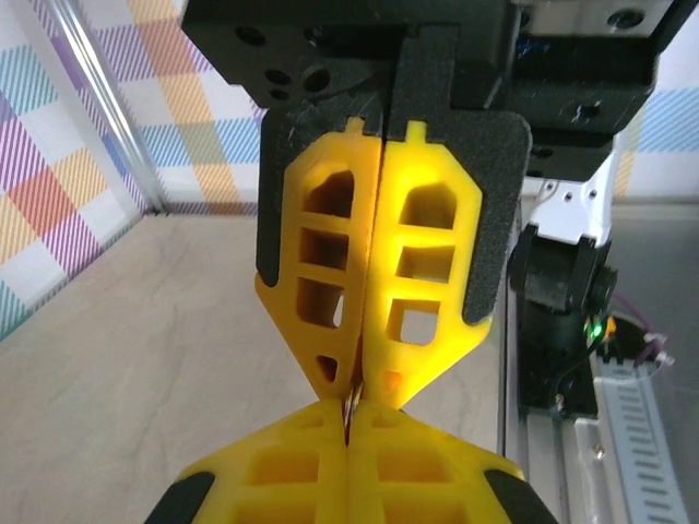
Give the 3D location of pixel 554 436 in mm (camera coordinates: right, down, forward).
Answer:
(194, 159, 391)

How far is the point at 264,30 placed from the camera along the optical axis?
0.292 ft

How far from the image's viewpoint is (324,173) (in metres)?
0.087

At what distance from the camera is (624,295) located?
50.8cm

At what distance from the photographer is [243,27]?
0.091 meters

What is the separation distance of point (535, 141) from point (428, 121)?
0.049m

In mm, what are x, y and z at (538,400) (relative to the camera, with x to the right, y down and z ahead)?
(189, 132, 412)

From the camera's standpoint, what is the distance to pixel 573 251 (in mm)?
369

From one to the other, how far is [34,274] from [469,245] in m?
0.838

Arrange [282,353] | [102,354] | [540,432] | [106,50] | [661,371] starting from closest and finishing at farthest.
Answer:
[540,432], [661,371], [282,353], [102,354], [106,50]

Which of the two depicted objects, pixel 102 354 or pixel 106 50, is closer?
pixel 102 354

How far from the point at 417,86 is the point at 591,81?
0.141ft

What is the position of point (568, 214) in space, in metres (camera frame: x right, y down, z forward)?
(0.194, -0.042, 0.368)

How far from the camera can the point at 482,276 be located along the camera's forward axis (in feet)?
0.267

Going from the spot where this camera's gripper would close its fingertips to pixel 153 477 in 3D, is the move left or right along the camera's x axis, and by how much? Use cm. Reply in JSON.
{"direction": "left", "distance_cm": 19.1}

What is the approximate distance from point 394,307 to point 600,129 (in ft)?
0.233

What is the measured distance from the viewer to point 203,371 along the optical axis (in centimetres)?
52.6

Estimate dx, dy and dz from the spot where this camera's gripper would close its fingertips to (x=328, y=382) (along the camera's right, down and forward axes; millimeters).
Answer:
(-4, -9, 0)

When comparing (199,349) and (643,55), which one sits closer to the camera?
(643,55)

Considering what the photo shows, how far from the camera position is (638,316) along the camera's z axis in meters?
0.481

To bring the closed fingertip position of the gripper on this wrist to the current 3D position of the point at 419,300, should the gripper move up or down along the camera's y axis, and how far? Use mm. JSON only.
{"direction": "up", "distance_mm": 28}

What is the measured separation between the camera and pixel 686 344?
442mm

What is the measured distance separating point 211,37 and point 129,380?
539mm

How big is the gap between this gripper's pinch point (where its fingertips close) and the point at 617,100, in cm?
9.3

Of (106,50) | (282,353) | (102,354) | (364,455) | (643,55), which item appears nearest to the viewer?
(364,455)

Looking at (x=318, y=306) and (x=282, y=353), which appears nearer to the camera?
(x=318, y=306)

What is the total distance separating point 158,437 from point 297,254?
1.503 feet
